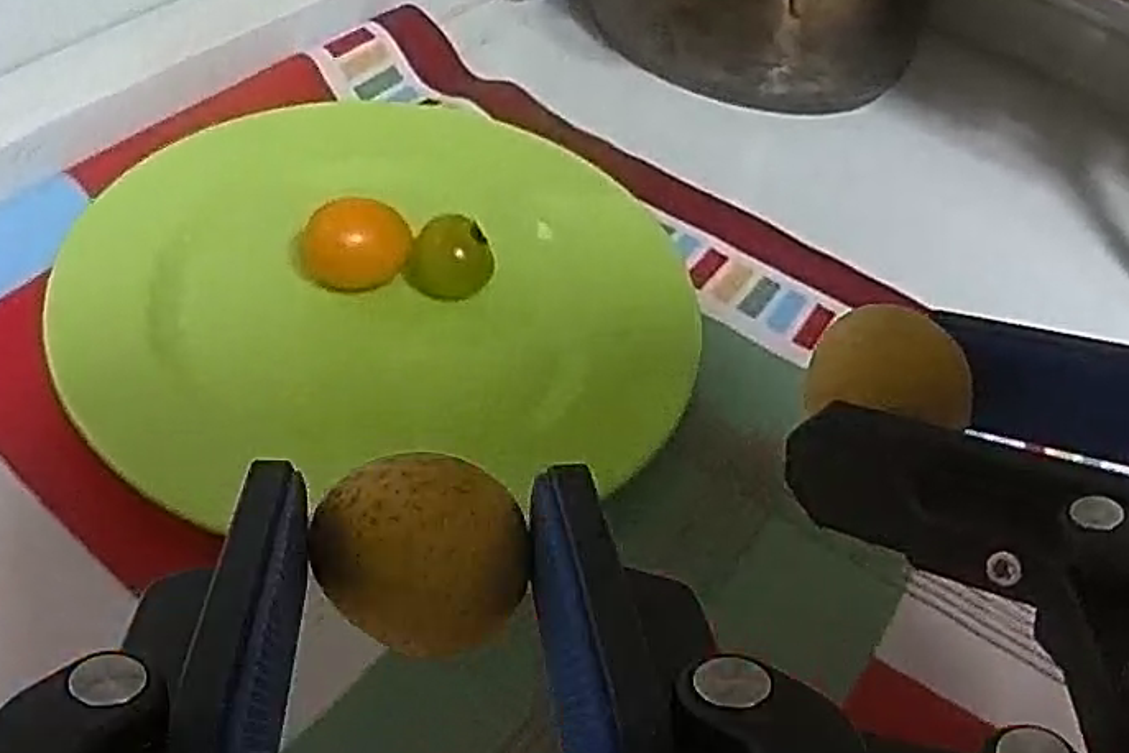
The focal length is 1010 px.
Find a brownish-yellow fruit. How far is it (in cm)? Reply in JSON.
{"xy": [414, 541], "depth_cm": 11.1}
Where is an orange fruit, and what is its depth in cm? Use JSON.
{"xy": [350, 244], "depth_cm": 34.3}
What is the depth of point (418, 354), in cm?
33.4
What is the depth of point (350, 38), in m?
0.460
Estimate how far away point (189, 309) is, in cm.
34.0
